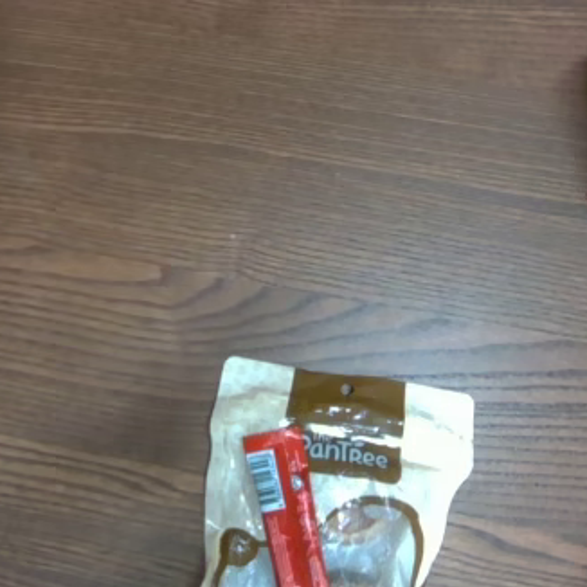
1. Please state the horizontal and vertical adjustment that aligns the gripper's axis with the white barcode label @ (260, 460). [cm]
1.5 centimeters to the left and 13.9 centimeters down.
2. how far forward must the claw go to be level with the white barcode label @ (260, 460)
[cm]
19.0 centimeters.
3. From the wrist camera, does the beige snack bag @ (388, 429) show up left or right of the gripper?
Right.
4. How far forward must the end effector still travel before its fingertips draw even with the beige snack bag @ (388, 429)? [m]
0.214 meters.
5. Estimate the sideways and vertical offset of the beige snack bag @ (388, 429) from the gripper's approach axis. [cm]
5.9 centimeters to the right and 13.5 centimeters down.
